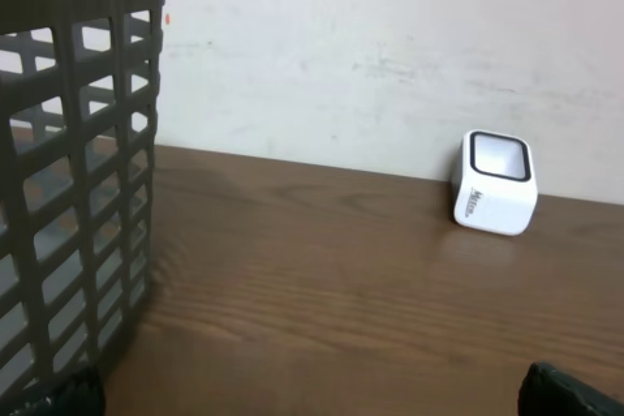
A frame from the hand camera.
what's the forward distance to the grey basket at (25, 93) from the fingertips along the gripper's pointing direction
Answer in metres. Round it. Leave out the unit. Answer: 0.07
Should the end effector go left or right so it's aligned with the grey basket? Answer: left
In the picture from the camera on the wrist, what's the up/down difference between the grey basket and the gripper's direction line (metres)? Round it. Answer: up: 0.05
